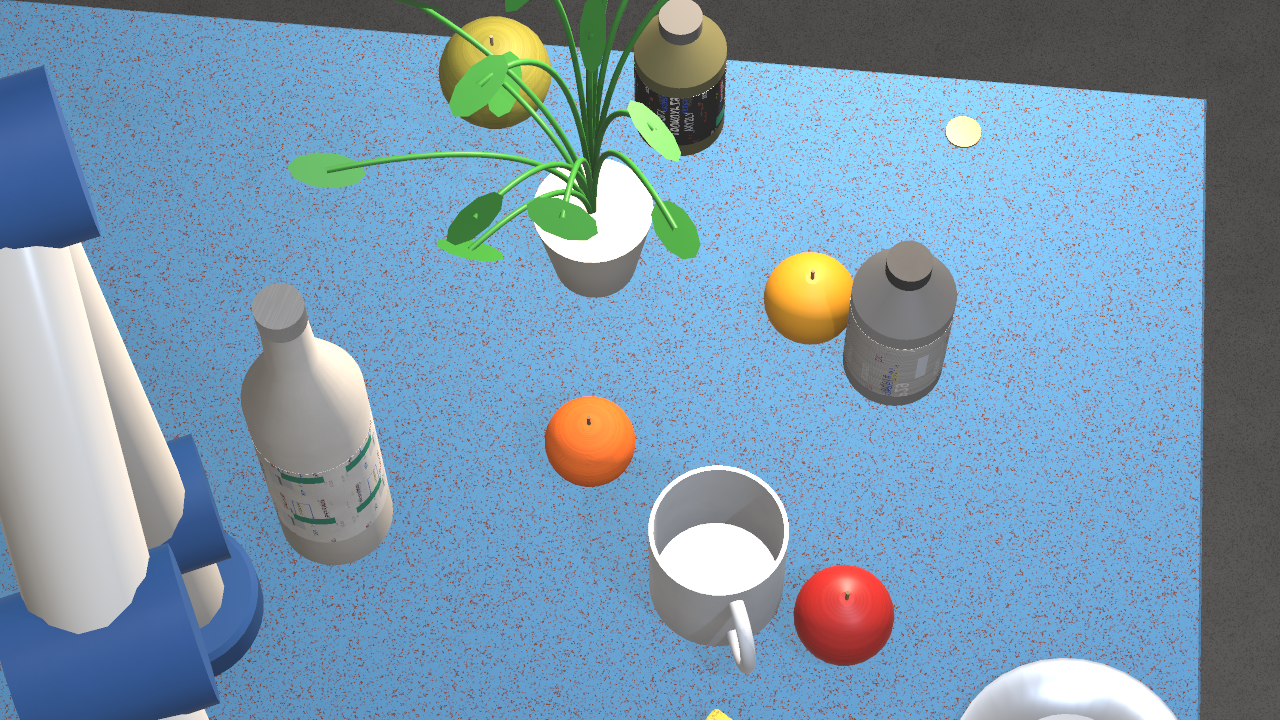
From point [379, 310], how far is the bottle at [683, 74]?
I'd say 0.9 ft.

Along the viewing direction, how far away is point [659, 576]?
Around 5.5 ft.

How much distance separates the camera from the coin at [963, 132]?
I'd estimate 6.3 ft.

